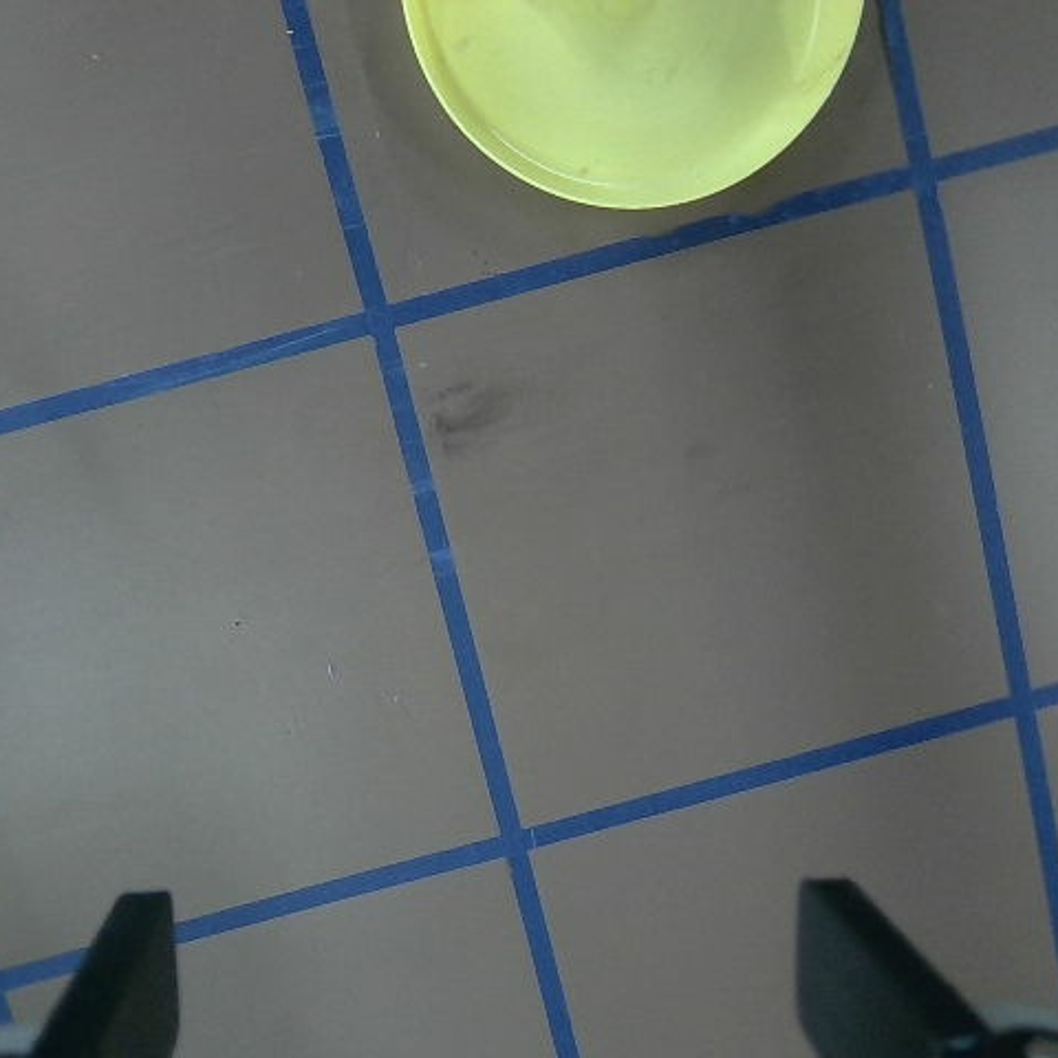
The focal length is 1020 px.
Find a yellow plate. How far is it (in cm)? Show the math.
Pixel: (629, 104)
Edges: (441, 103), (823, 103)
Span in the image = 823 - 441 = 382 px
Physical span ≈ 15.3 cm
Depth = focal length * physical span / span in the image = 1020 * 15.3 / 382 = 40.9 cm
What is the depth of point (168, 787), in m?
0.451
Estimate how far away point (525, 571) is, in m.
0.445
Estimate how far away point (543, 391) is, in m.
0.435
